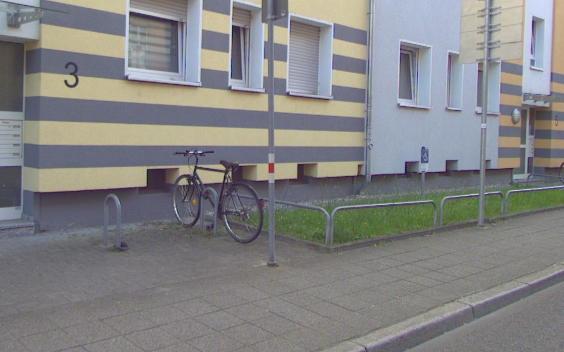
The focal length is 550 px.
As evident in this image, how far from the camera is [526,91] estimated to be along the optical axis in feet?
53.4

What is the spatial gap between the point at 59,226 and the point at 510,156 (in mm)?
12759

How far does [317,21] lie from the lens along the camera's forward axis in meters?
10.2

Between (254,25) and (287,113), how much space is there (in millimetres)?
1550

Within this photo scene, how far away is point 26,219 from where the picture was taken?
6421mm

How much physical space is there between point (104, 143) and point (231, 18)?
113 inches

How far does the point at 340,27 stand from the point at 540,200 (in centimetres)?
515

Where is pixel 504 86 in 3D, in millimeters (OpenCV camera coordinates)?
(5784, -2307, 15233)

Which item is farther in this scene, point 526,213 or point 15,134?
point 526,213

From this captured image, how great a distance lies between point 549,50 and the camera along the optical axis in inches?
676

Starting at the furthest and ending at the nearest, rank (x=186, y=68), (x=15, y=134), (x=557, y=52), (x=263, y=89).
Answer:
(x=557, y=52), (x=263, y=89), (x=186, y=68), (x=15, y=134)

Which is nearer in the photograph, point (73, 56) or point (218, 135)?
point (73, 56)

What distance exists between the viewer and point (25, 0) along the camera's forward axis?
595 centimetres

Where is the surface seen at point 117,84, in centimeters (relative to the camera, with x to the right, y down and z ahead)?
(-216, -116, 695)

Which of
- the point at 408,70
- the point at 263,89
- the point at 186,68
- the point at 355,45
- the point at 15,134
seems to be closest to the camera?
the point at 15,134

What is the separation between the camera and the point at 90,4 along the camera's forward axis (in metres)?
6.53

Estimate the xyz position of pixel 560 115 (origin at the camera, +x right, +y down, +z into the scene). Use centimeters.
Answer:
(841, -182, 1794)

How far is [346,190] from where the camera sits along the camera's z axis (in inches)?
439

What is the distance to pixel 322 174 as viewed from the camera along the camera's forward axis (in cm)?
1034

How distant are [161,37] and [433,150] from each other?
7.40 metres

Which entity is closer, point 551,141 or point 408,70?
point 408,70

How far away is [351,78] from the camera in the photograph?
35.4 ft

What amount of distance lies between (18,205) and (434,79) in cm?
955
